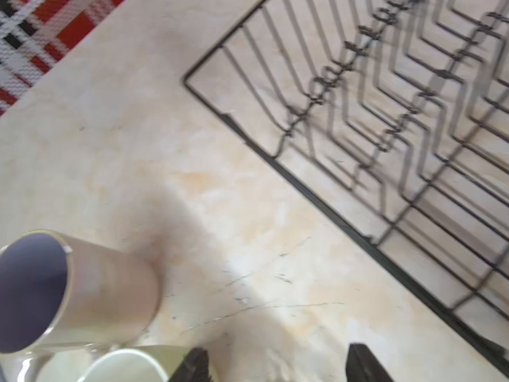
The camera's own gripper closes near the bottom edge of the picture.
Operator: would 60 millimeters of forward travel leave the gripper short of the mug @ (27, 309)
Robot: yes
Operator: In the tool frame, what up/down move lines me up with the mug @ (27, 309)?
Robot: You'd move 9.6 centimeters down.
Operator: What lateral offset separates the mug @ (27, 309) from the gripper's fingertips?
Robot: Best guess: 20.8 centimeters left.
